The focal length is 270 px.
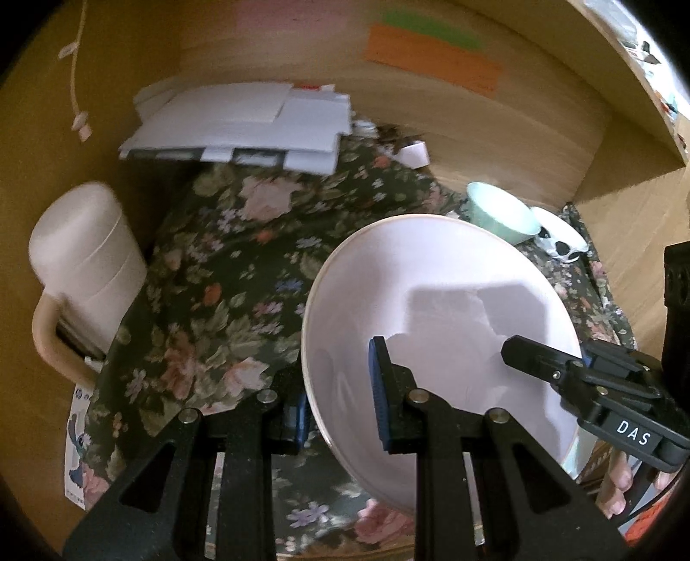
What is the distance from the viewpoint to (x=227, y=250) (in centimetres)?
26.7

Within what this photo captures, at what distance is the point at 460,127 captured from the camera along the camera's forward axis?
1.128 ft

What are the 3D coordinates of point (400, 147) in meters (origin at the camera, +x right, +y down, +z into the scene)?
(0.071, -0.166, 0.303)

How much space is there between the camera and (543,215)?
42.4 centimetres

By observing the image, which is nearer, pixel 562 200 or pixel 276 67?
pixel 276 67

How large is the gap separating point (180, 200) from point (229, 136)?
9.2 cm

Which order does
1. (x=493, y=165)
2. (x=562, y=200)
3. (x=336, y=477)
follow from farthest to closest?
(x=562, y=200) → (x=493, y=165) → (x=336, y=477)

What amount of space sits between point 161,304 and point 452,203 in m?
0.421

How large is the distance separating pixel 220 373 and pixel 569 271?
55.1cm

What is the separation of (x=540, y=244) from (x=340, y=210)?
1.219 feet

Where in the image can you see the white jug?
(82, 276)

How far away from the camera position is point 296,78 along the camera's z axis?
281mm

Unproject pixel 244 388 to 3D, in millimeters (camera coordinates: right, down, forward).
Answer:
(-76, 83, 179)

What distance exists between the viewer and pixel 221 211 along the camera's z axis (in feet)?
0.809

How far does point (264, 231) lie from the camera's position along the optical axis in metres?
0.288

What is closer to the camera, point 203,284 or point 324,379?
point 324,379

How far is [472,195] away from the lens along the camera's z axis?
406 mm

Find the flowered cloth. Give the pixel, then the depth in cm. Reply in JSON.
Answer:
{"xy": [224, 268], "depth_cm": 25.3}

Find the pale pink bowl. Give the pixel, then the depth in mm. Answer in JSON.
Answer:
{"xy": [436, 311], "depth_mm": 159}

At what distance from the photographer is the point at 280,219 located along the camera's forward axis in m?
0.280
